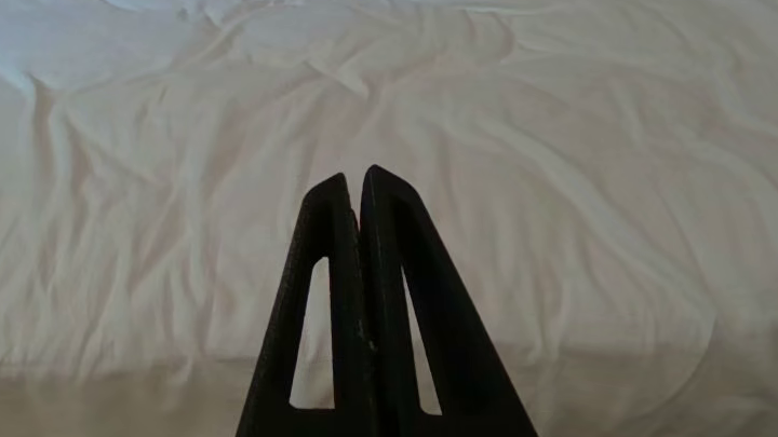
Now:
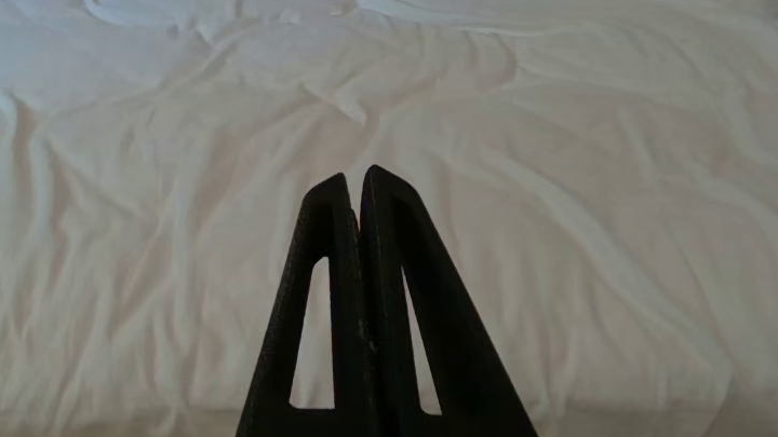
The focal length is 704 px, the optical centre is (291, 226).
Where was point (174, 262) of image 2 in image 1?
[188, 224]
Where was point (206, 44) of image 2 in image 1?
[215, 26]
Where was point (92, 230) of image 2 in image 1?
[110, 196]
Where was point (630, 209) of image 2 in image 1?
[621, 171]
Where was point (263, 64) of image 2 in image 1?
[269, 43]
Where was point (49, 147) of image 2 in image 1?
[67, 121]
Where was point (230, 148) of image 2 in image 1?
[239, 120]
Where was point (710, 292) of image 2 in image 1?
[696, 245]
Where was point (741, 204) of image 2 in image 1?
[727, 164]
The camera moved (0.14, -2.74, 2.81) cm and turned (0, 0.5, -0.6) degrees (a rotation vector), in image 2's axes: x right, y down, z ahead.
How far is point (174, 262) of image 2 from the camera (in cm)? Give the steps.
In image 1: (188, 224)
Lens distortion: small
Corrected for the turn = (188, 224) rotated by (0, -0.5, 0.6) degrees = (182, 223)
Parallax in y = 223 - 262 = -39 px
Pixels from centre = 223 - 226 = -3 px
Depth = (focal length * move down - pixels from centre * move ahead) / parallax = (704 * (-2.74) - (-3) * 2.81) / (-39) = (-1928.96 - (-8.43)) / (-39) = -1920.53 / (-39) = 49.2 cm
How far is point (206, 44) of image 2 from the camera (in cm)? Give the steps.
In image 1: (215, 26)
Lens distortion: small
Corrected for the turn = (215, 26) rotated by (0, -0.5, 0.6) degrees = (211, 25)
Parallax in y = 25 - 44 = -19 px
Pixels from centre = 25 - 226 = -201 px
Depth = (focal length * move down - pixels from centre * move ahead) / parallax = (704 * (-2.74) - (-201) * 2.81) / (-19) = (-1928.96 - (-564.81)) / (-19) = -1364.15 / (-19) = 71.8 cm
